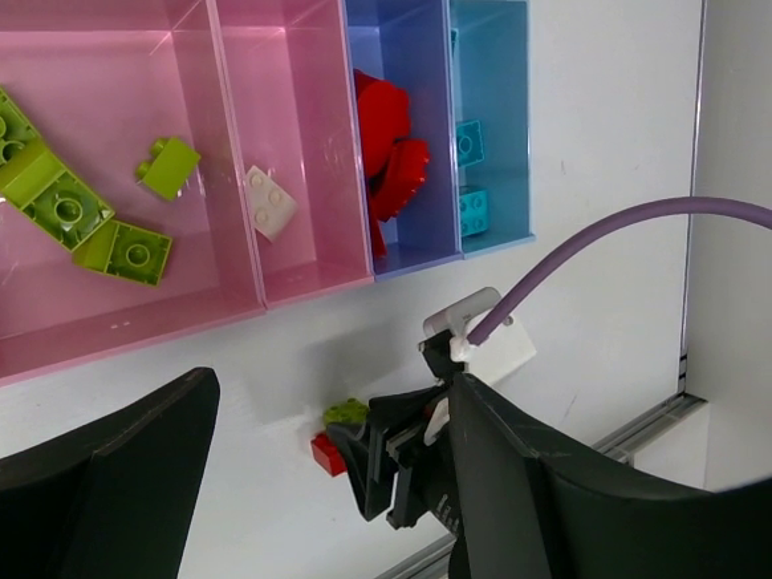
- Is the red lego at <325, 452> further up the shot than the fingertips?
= no
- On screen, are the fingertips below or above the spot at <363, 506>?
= above
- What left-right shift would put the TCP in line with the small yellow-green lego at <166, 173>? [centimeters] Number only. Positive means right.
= -9.7
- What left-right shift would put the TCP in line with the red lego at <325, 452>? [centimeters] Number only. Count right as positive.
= -1.2
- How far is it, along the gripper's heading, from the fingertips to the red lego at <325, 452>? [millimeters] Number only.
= 98
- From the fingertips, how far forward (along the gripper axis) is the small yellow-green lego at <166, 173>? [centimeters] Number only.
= 16.8
